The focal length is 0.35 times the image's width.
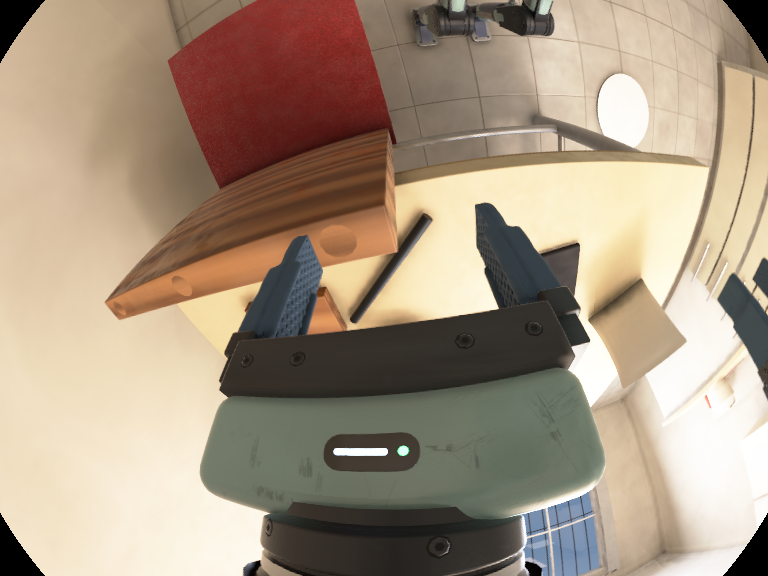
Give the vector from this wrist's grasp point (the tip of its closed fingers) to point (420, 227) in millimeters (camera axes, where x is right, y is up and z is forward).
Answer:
(41, 48, 178)

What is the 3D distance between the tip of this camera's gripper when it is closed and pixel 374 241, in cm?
4.0

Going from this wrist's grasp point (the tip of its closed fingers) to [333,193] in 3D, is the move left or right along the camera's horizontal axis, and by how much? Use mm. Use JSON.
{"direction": "left", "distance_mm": 48}

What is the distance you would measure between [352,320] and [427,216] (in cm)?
21.5

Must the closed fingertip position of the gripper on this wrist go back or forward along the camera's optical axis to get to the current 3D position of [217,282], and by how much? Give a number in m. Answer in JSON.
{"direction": "forward", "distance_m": 0.066}

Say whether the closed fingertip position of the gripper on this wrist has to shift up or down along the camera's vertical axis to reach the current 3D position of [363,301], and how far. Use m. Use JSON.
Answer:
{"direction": "down", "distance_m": 0.049}

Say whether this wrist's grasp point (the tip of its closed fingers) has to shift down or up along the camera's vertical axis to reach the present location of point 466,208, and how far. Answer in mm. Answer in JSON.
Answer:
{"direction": "up", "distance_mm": 74}

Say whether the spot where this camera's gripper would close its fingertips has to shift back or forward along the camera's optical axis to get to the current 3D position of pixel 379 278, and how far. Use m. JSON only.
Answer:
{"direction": "forward", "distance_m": 0.237}

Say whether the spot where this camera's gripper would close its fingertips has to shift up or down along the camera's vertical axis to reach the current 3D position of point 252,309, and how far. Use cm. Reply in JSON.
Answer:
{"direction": "down", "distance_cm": 3.7}

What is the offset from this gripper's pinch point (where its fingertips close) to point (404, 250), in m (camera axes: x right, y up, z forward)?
(0.022, 0.021, 0.201)

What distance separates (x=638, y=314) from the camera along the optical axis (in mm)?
354

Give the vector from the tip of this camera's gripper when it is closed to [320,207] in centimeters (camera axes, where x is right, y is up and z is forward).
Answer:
(-5.5, 3.4, 4.7)

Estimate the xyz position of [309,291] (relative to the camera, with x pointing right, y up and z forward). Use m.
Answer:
(-0.040, -0.002, 0.142)

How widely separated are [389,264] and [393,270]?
10mm

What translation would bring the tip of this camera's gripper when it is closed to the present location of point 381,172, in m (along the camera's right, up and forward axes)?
(-0.008, 0.077, 0.079)

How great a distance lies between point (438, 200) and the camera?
319 mm

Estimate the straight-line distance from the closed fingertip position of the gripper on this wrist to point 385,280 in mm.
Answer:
235

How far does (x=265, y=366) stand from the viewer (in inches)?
2.66

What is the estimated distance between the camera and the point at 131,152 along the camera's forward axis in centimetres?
46.9

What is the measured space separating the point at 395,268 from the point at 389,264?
10 mm
